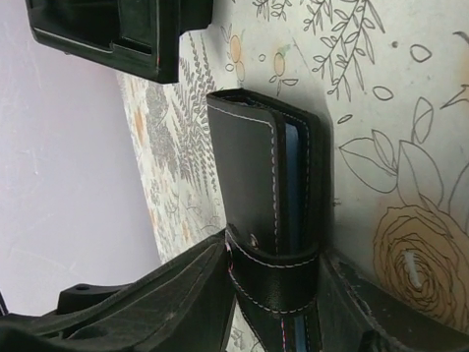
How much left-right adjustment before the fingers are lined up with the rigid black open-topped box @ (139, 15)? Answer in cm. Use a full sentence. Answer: The lateral move that lines the hand up with the rigid black open-topped box @ (139, 15) is 5 cm to the left.
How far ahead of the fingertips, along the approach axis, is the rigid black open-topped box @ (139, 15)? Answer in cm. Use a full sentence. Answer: Depth-wise, along the approach, the rigid black open-topped box @ (139, 15) lies in front of the fingers by 9 cm.
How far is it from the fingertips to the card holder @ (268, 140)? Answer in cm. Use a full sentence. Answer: The straight-line distance between the gripper tips and the card holder @ (268, 140) is 4 cm.
